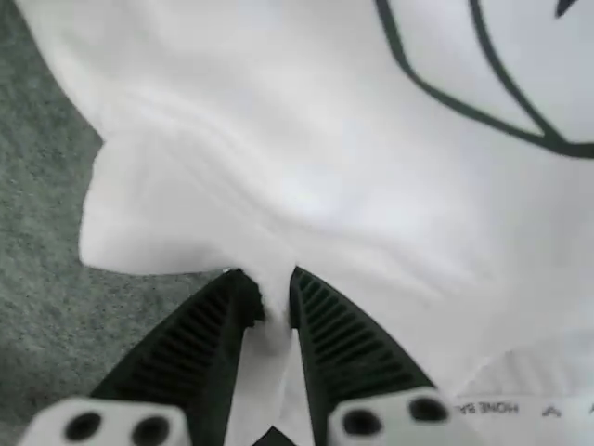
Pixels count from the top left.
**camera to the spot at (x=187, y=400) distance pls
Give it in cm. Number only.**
8

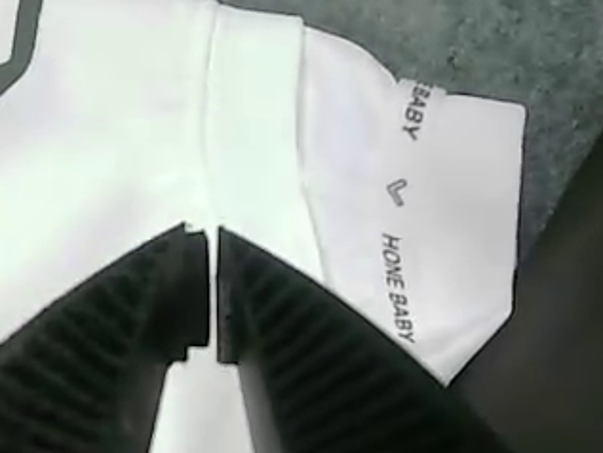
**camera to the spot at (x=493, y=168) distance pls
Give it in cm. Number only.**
20

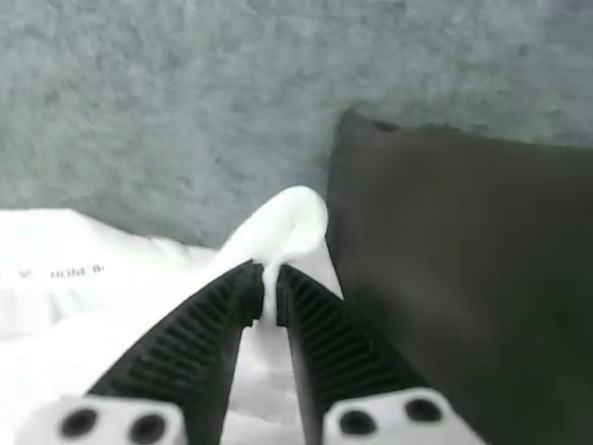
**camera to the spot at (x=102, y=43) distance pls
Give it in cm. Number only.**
14

